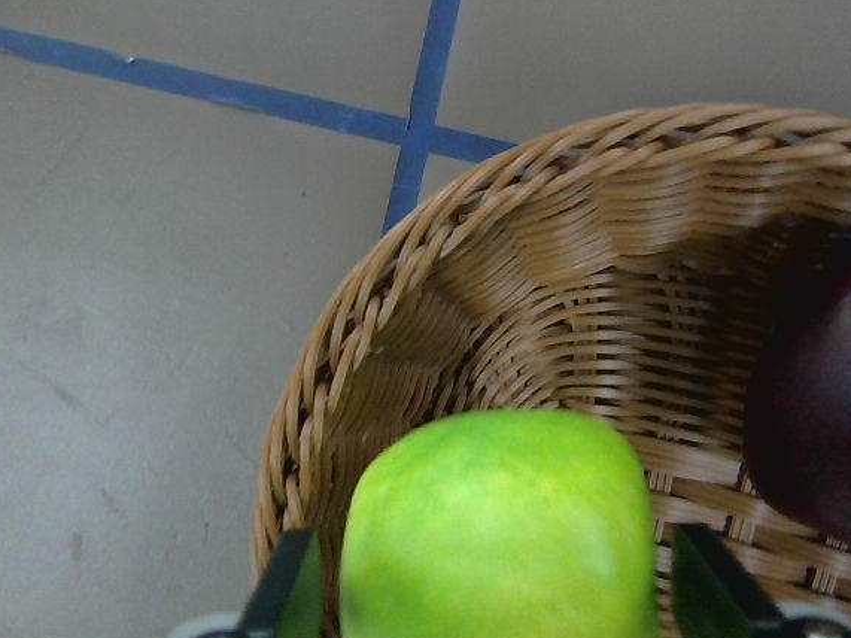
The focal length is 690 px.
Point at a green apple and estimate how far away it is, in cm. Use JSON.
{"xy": [500, 529], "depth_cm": 16.8}
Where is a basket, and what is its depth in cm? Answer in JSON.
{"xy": [592, 273], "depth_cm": 23.4}
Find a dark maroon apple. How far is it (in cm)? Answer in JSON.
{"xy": [830, 398], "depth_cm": 18.6}
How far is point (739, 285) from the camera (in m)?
0.232
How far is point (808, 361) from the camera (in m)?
0.193
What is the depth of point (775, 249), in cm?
21.6
